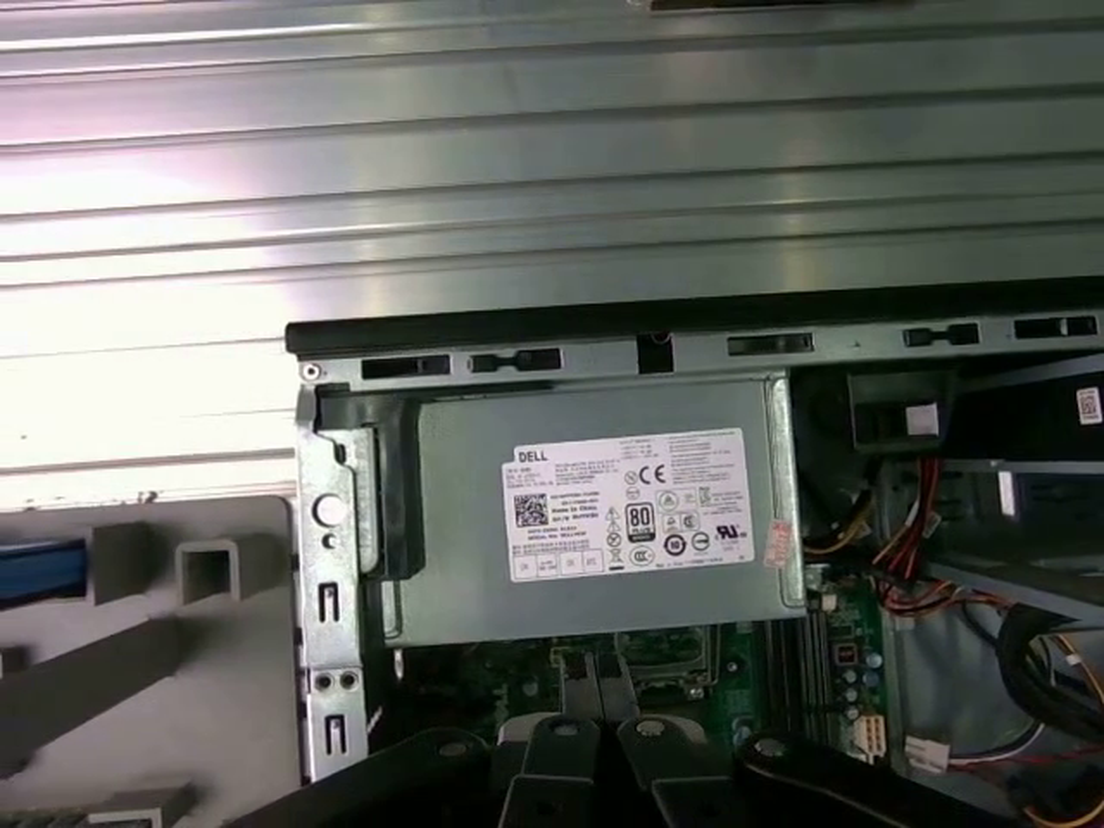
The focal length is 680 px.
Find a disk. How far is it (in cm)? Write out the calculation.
Position in the image: (30, 568)
Edges: (40, 544), (45, 599)
Size in pixels = √((45 − 40)² + (599 − 544)²) = 55 px
Actual size ≈ 2.5 cm
Depth = focal length × actual size / size in pixels = 680 × 2.5 / 55 = 30.9 cm
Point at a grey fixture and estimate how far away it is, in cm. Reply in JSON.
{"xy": [242, 725], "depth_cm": 35.7}
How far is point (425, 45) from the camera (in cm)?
38.7
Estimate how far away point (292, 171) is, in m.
0.381
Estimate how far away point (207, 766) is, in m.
0.355
